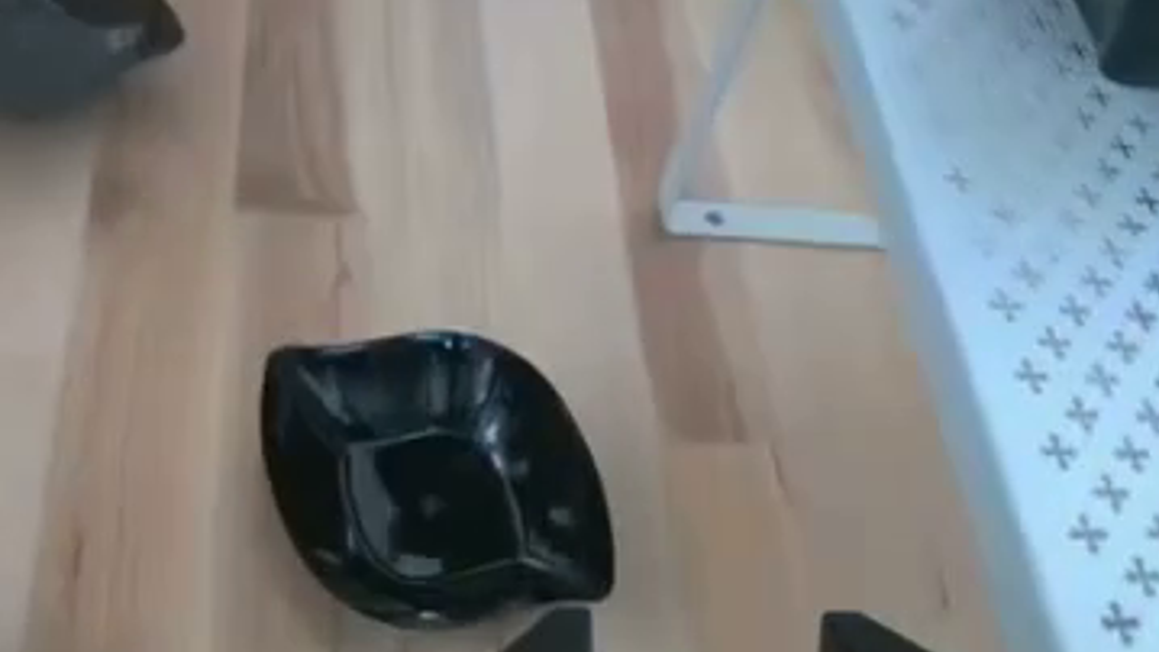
Q: How far should the jaws open to grab the black wavy-rimmed plate at (437, 489) in cm?
A: 9 cm
Q: How much distance separates the camera from the black wavy-rimmed plate at (437, 489) in cm?
A: 28 cm
